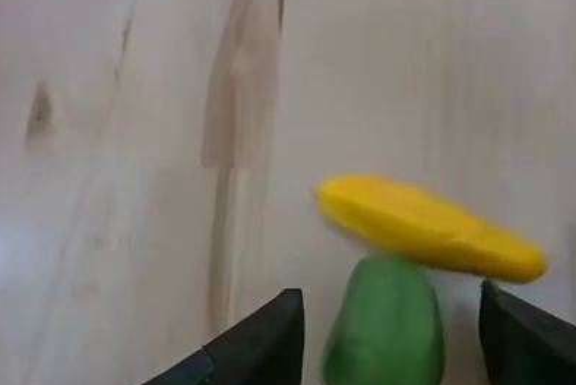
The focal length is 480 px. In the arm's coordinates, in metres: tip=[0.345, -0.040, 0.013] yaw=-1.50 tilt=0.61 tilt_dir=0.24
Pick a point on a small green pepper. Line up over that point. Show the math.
Small green pepper: pixel (382, 341)
Spot straight below the gripper: (394, 308)
Offset right in the image: about -0.002 m
Offset up in the image: about -0.007 m
Image right, in the arm's axes = (cos(yaw), sin(yaw)) = (cos(-1.50), sin(-1.50)) = (0.071, -0.997)
Image up, in the arm's axes = (-sin(yaw), cos(yaw)) = (0.997, 0.071)
Move = offset right * image right + offset up * image up = -0.002 * (0.071, -0.997) + (-0.007) * (0.997, 0.071) = (-0.007, 0.001) m
Goal = tip + move = (0.345, -0.040) + (-0.007, 0.001) = (0.338, -0.039) m
Length of the move = sqrt((-0.007)^2 + 0.001^2) = 0.007 m
Lined up before the move (within 0.02 m)? 0.007 < 0.02, so yes
